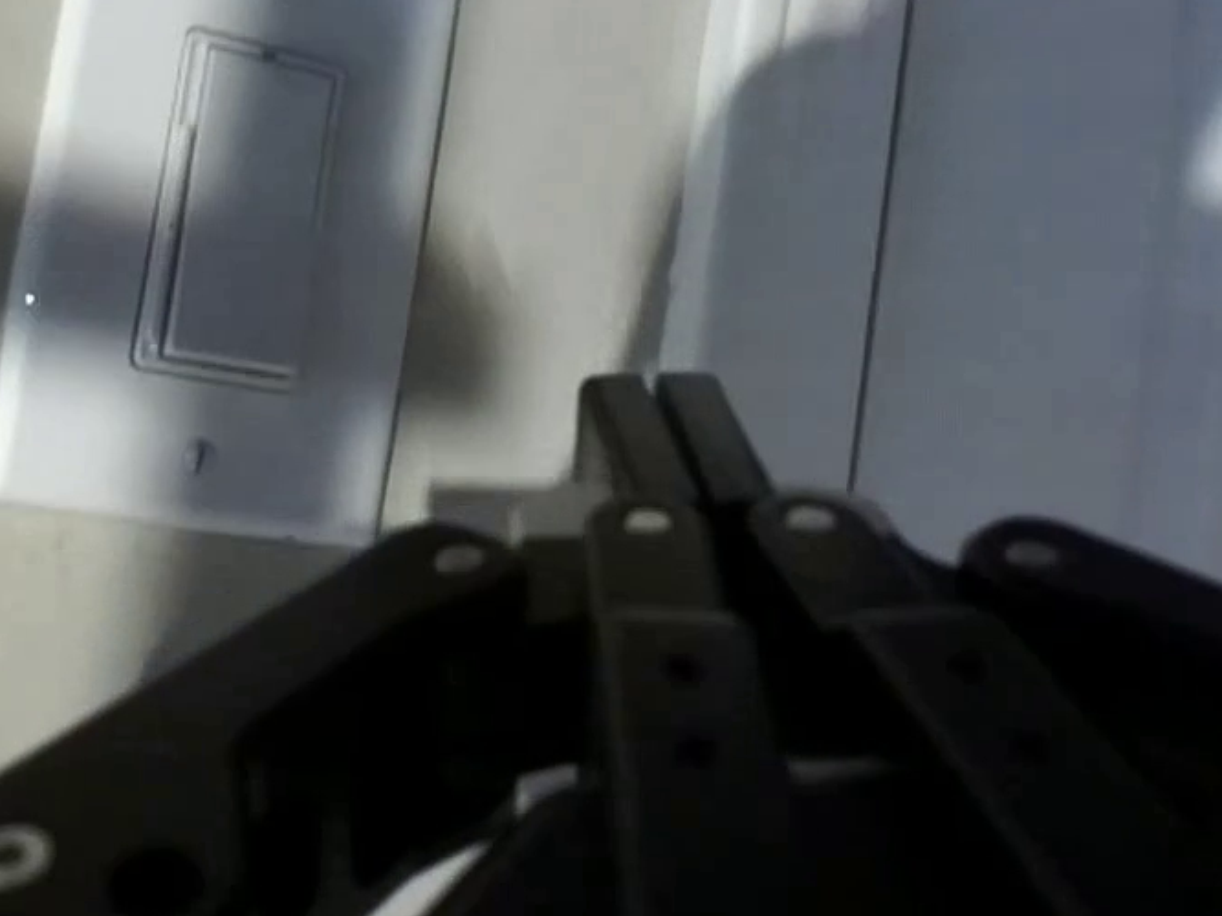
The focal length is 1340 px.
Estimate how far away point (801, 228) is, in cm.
33.3
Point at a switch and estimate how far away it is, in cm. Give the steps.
Position in the image: (248, 207)
Opposite edges: (214, 376), (270, 47)
Span in pixels = √((270 − 214)² + (376 − 47)²) = 334 px
Actual span ≈ 6.7 cm
Distance from the camera = focal length × actual span ÷ span in pixels = 1340 × 6.7 ÷ 334 = 26.9 cm
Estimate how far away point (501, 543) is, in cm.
12.9
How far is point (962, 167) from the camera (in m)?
0.362
